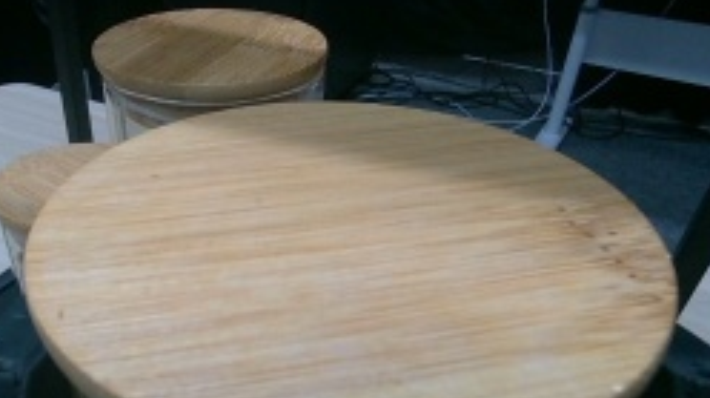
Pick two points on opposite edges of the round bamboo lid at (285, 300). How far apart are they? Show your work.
Real size ≈ 6.7 cm
Edge pixels: (30, 300), (674, 300)
Size in the image = 674 − 30 = 644 px
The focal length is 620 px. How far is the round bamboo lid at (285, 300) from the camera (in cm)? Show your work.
Depth = focal length × real size / size in the image = 620 × 6.7 / 644 = 6.5 cm
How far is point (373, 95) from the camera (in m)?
2.064
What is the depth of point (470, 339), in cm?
6.0
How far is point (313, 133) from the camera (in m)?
0.096
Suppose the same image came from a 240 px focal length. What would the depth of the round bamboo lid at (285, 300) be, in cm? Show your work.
Depth = focal length × real size / size in the image = 240 × 6.7 / 644 = 2.5 cm
